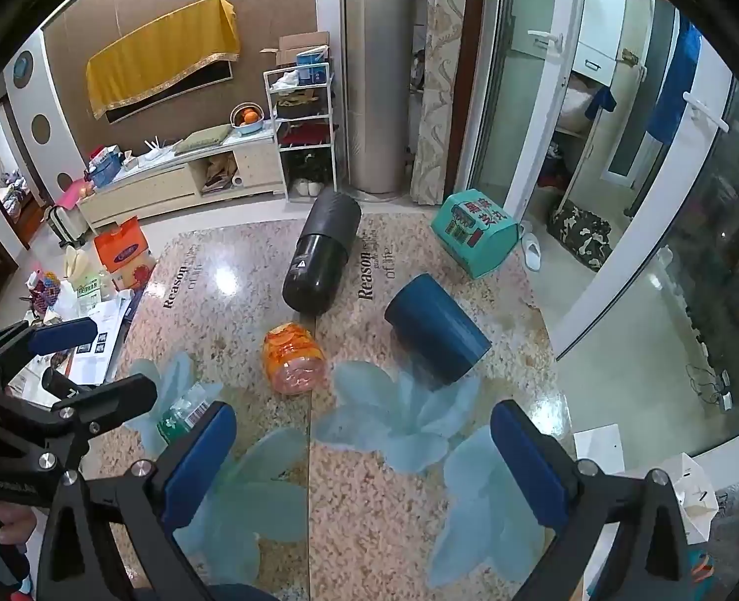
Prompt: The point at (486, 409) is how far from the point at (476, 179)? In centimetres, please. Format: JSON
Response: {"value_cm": 162.0}

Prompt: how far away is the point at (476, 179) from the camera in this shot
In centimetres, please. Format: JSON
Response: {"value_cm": 162.1}

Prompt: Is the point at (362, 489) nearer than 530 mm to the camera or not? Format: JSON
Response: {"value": true}

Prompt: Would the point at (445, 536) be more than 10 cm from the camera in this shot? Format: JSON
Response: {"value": true}

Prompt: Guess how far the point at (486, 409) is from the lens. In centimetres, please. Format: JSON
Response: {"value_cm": 32.9}

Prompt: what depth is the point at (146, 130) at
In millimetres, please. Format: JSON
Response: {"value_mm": 1476}

